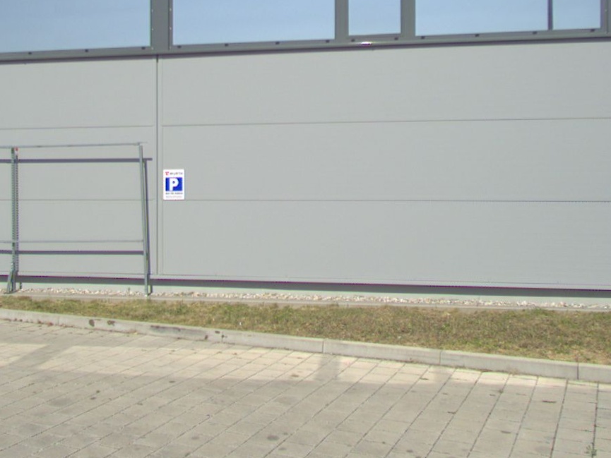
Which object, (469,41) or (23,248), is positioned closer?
(469,41)

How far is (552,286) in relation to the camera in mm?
9088

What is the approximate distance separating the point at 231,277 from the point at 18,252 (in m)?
3.09

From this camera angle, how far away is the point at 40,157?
9.64 metres

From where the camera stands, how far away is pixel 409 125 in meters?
9.16

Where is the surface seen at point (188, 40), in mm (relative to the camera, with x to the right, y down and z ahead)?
(-1654, -2574, 9646)

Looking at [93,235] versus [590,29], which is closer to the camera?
[590,29]

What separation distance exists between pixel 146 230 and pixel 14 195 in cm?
204

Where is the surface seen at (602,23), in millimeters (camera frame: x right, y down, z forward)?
(3647, -2481, 8955)

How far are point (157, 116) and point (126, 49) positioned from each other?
3.52 ft

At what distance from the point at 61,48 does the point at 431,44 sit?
16.8 ft

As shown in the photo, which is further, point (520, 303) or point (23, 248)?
point (23, 248)

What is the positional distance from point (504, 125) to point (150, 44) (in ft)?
15.8

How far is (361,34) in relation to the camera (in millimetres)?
9268

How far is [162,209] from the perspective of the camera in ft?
31.3

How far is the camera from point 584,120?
29.4 feet

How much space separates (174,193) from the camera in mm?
9466

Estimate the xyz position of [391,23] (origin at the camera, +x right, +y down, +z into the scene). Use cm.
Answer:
(111, -262, 923)

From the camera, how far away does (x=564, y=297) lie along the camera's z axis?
919cm

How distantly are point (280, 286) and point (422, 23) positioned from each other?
385 cm

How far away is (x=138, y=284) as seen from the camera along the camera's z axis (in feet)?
31.8
